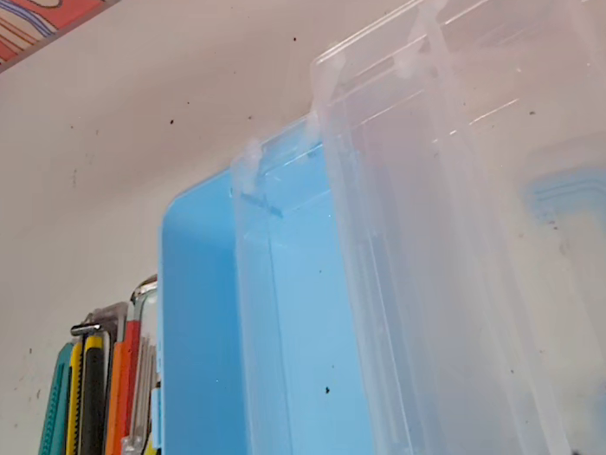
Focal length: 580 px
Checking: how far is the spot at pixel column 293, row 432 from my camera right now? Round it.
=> 0.40 m
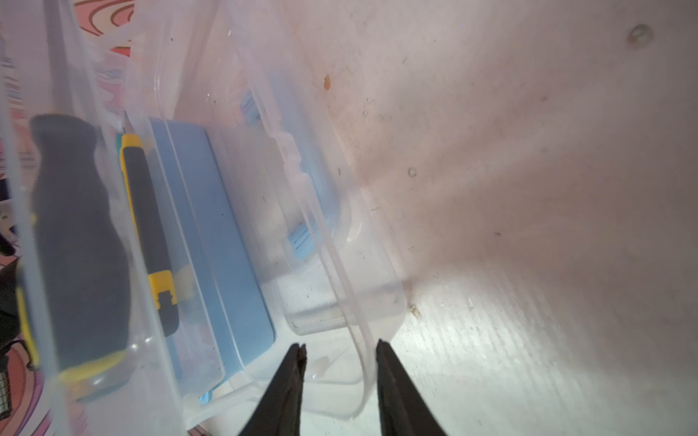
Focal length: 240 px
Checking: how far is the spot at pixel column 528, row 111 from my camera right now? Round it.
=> 0.09 m
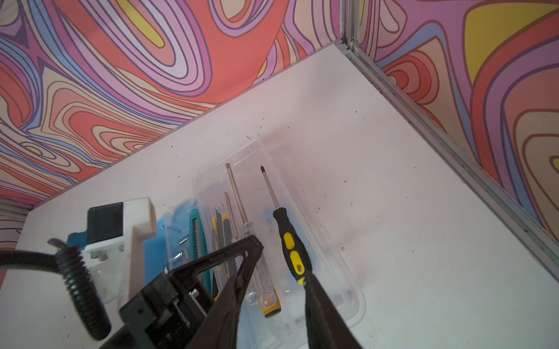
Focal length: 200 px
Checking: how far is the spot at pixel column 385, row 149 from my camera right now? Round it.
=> 0.36 m
